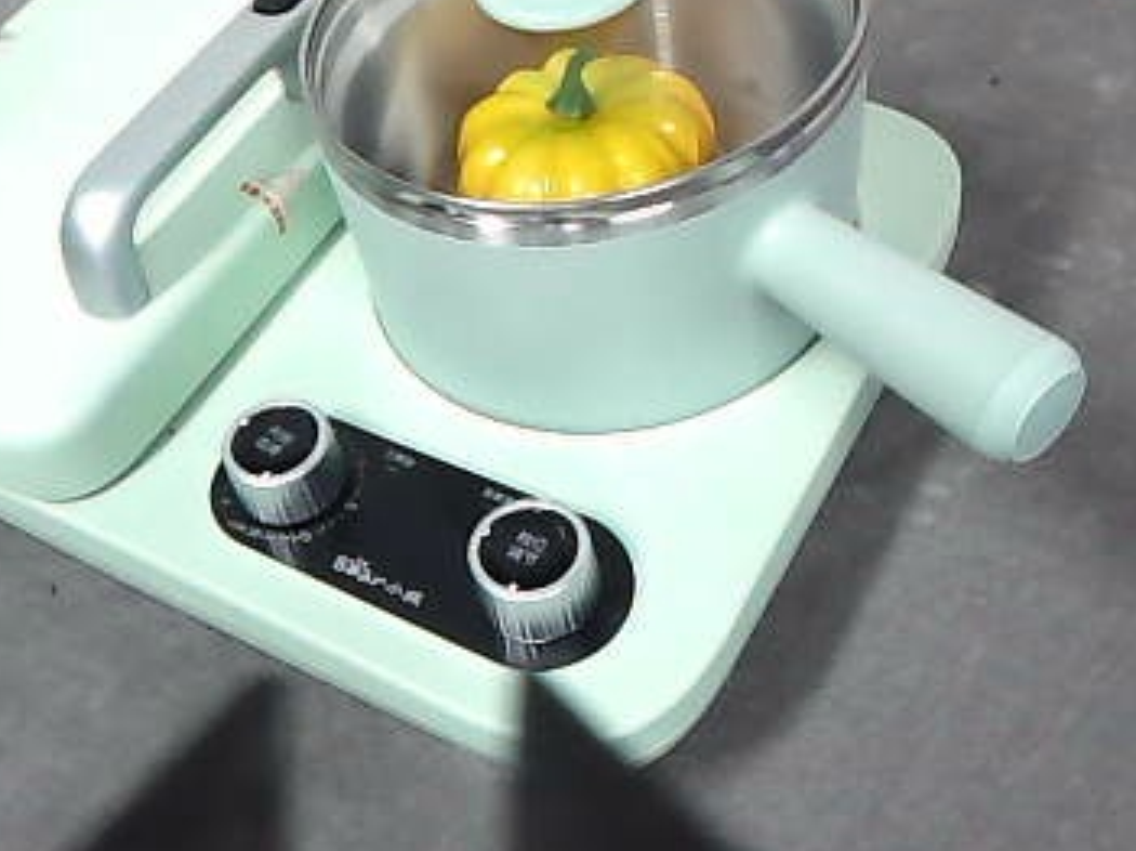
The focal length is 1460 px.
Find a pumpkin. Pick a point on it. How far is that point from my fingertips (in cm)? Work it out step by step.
Where the fingertips would meet: pixel (401, 721), depth: about 12.3 cm
Pumpkin: pixel (589, 131), depth: about 43.8 cm
Ahead = object depth - fingertip depth = 43.8 - 12.3 = 31.5 cm
Right of the fingertips: about 5.9 cm
Down from the fingertips: about -10.1 cm
Total distance = sqrt(ahead^2 + right^2 + down^2) = sqrt(31.5^2 + 5.9^2 + (-10.1)^2) = 33.6 cm
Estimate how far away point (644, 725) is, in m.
0.365
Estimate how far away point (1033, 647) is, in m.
0.412
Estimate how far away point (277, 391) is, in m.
0.463
